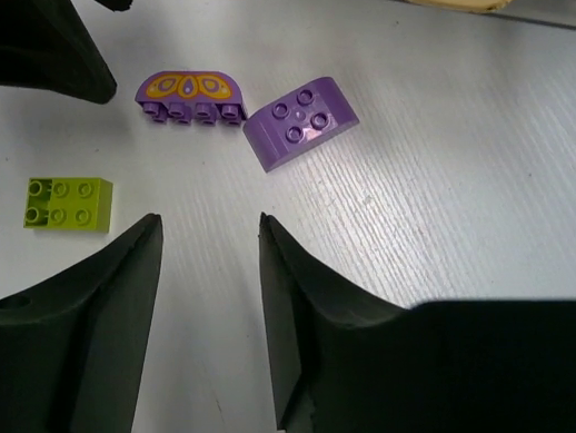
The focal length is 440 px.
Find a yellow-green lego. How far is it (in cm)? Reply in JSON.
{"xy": [61, 203], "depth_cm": 26.2}
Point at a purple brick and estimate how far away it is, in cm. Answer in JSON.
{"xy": [315, 111], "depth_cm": 24.7}
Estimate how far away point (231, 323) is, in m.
0.250
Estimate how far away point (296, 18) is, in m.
0.282
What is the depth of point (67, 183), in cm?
26.4
